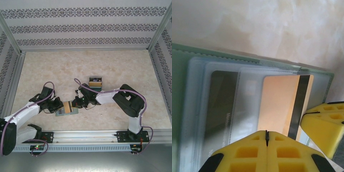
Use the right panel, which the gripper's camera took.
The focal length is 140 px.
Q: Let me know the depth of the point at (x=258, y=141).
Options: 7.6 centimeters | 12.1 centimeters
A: 7.6 centimeters
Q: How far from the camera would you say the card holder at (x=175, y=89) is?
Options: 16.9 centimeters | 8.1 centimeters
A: 8.1 centimeters
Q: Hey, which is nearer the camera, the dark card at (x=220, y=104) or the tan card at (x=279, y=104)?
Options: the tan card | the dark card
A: the dark card
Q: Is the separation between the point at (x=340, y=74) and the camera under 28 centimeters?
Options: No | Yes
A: Yes
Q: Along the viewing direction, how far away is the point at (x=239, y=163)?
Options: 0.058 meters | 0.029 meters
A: 0.058 meters
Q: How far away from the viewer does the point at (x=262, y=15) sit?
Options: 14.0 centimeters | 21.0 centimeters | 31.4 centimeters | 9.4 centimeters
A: 9.4 centimeters
